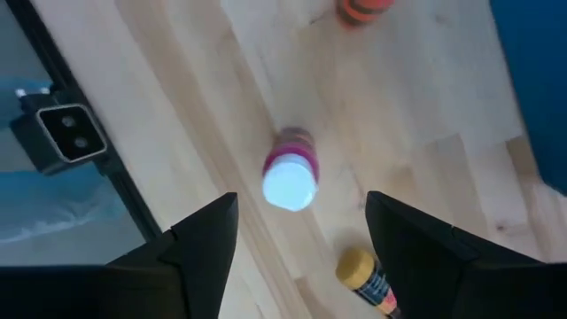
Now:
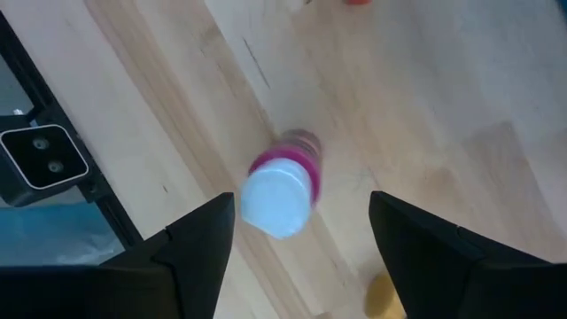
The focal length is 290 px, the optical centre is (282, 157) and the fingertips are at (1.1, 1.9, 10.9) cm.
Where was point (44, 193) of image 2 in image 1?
[73, 165]
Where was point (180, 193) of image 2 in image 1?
[189, 174]
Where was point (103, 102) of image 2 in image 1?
[123, 89]
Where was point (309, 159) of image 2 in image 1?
[311, 154]
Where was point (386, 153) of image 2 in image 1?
[364, 152]
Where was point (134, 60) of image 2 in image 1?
[156, 55]
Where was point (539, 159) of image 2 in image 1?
[478, 164]
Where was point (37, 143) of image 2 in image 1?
[65, 121]
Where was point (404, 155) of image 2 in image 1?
[377, 154]
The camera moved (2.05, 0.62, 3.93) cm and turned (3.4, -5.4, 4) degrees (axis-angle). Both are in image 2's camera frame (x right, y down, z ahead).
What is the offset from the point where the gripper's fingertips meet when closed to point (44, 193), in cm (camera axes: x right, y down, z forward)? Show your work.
Match in image 1: (73, 165)
Lens distortion: small
With the camera's turn undone = (73, 165) rotated by (-3.4, 5.4, -4) degrees = (113, 194)
Parallax in x = 113 - 44 = 69 px
Pixels from centre = 113 - 282 = -169 px
Depth = (focal length * move right - pixels from centre * move ahead) / parallax = (290 * 2.05 - (-169) * 3.93) / 69 = (594.5 - (-664.17)) / 69 = 1258.67 / 69 = 18.2 cm
Right of the camera: about -15.1 cm
Down from the camera: about 2.3 cm
From the fingertips = (right, down, depth) - fingertips = (-15.1, 2.3, 18.2) - (1.1, 1.9, 10.9) = (-16.2, 0.4, 7.3) cm
Would closing now pinch that exact spot? no
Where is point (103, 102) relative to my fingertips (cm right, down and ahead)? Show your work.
Match in image 1: (123, 89)
Lens distortion: small
With the camera's turn undone = (123, 89) rotated by (-3.4, 5.4, -4) degrees = (155, 119)
Parallax in x = 155 - 103 = 52 px
Pixels from centre = 155 - 282 = -127 px
Depth = (focal length * move right - pixels from centre * move ahead) / parallax = (290 * 2.05 - (-127) * 3.93) / 52 = (594.5 - (-499.11)) / 52 = 1093.61 / 52 = 21.0 cm
Right of the camera = (x - centre x) * depth / focal length = (103 - 282) * 21.0 / 290 = -13.0 cm
Down from the camera = (y - centre y) * depth / focal length = (102 - 157) * 21.0 / 290 = -4.0 cm
From the fingertips = (right, down, depth) - fingertips = (-13.0, -4.0, 21.0) - (1.1, 1.9, 10.9) = (-14.1, -5.9, 10.1) cm
Would closing now pinch that exact spot? no
